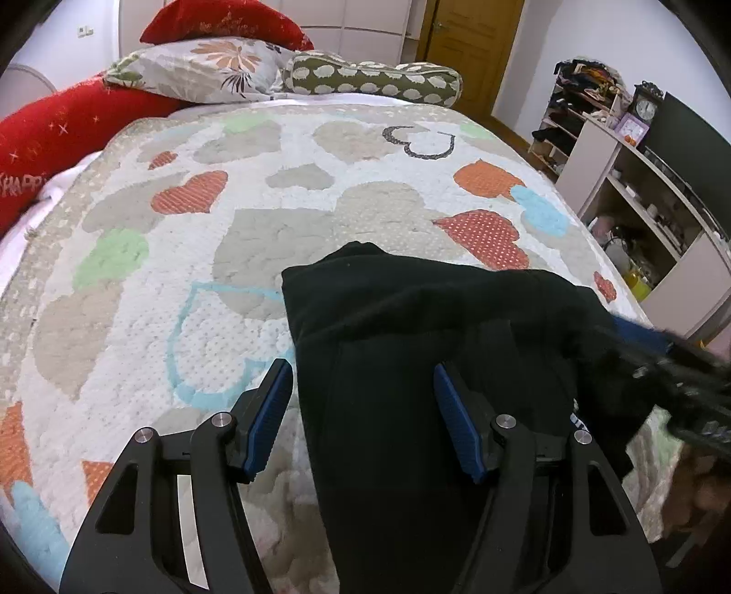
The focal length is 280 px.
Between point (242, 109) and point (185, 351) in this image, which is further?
point (242, 109)

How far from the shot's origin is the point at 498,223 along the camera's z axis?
25.9 cm

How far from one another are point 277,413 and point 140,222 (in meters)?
0.254

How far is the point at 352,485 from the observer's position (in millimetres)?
84

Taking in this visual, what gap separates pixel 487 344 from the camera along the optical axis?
116 mm

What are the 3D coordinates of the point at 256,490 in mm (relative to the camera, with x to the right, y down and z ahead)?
(-52, 94, 107)

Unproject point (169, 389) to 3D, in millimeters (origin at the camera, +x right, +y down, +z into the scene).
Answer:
(-111, 53, 129)

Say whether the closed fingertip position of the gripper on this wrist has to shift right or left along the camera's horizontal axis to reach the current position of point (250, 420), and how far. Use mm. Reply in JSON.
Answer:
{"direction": "left", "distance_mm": 34}

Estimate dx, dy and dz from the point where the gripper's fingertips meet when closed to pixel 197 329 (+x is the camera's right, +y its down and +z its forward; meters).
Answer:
(-0.103, -0.015, 0.024)

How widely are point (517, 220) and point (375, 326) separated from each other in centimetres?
24.4

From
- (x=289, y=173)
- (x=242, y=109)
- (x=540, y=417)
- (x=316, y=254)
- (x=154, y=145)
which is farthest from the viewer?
(x=242, y=109)

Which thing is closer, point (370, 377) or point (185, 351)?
point (370, 377)

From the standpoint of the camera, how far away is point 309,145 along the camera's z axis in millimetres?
317

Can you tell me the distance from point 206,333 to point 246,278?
0.049 meters

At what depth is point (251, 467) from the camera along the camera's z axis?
0.063 metres

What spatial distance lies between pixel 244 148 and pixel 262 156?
0.040 meters

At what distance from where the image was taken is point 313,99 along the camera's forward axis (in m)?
0.478

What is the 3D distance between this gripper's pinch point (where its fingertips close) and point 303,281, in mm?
58

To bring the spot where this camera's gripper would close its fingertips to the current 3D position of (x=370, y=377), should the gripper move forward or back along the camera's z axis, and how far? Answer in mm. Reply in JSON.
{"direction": "back", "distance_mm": 24}

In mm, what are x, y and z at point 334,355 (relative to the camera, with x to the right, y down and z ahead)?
(-11, 23, 114)

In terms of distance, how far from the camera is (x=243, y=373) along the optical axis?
14.3 cm

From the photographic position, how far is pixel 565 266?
0.781 ft

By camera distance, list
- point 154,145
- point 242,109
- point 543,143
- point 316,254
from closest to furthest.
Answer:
point 316,254 → point 154,145 → point 242,109 → point 543,143

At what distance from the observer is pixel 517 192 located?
0.993 feet

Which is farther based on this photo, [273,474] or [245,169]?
[245,169]

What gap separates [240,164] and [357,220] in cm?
17.2

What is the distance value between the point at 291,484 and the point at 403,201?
0.246 meters
